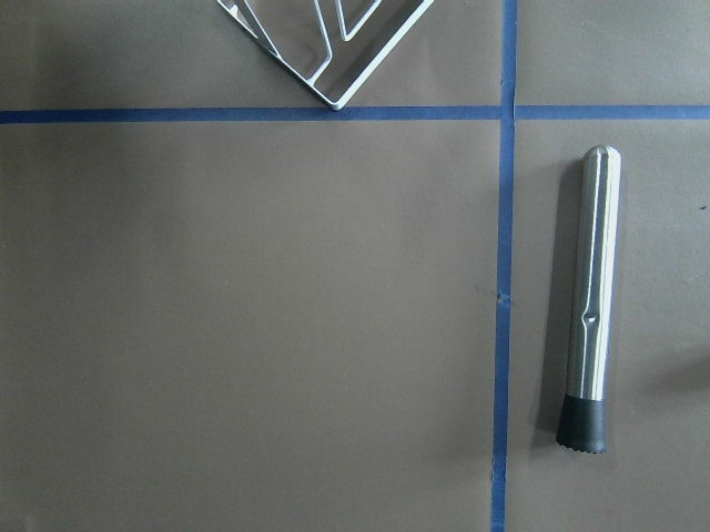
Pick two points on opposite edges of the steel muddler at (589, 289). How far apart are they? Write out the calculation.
Physical size: about 20.8 cm
Endpoints: (580, 451), (599, 145)
Size in the image = sqrt((599 - 580)^2 + (451 - 145)^2) = 307 px
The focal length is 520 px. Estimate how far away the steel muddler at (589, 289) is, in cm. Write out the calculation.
Depth = focal length * physical size / size in the image = 520 * 20.8 / 307 = 35.2 cm
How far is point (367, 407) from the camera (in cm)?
38.4
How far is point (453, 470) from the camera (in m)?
0.380
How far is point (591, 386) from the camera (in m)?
0.350
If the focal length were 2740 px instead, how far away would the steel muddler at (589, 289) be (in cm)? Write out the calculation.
Depth = focal length * physical size / size in the image = 2740 * 20.8 / 307 = 185.6 cm
